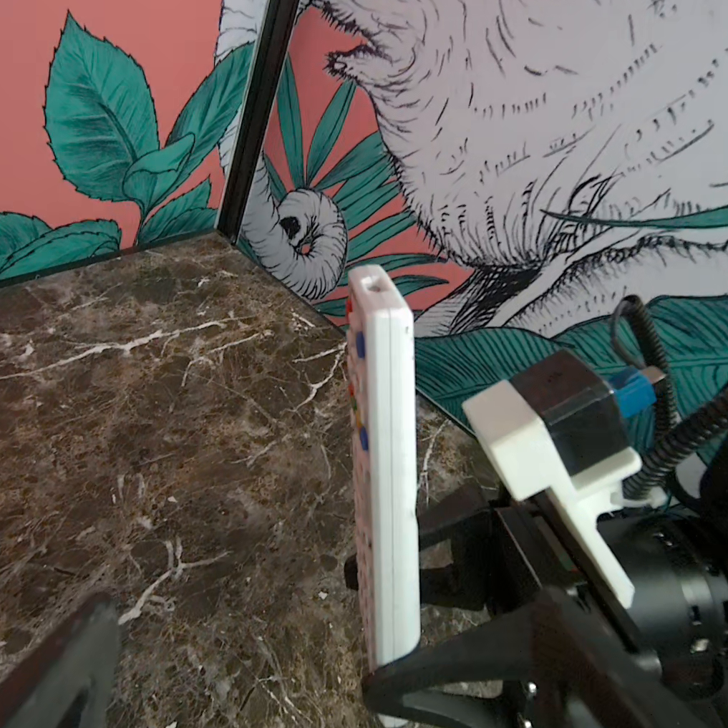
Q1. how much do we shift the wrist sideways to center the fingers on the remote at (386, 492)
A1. 2.3 cm to the right.

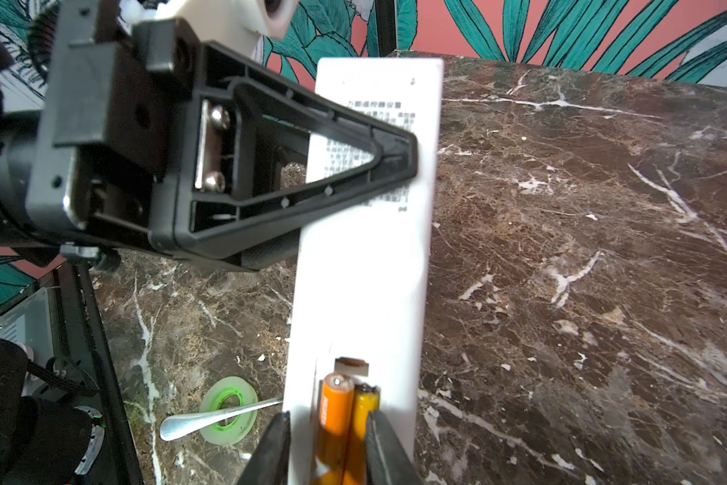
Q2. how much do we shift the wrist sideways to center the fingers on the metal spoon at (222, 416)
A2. 8.6 cm to the left.

